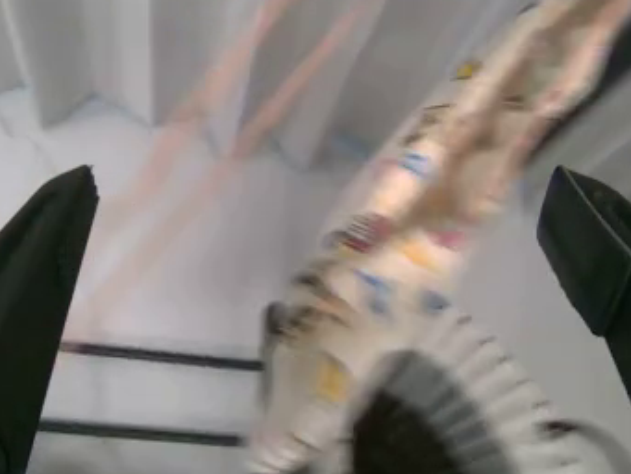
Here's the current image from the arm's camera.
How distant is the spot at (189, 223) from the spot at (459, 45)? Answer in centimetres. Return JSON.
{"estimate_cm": 64.9}

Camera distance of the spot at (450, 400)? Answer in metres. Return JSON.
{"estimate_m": 1.029}

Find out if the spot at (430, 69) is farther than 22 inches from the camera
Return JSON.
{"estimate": true}

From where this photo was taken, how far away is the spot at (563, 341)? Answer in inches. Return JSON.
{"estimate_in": 56.6}

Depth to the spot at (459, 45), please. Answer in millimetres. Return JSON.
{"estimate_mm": 1062}

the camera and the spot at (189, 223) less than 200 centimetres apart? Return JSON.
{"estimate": true}

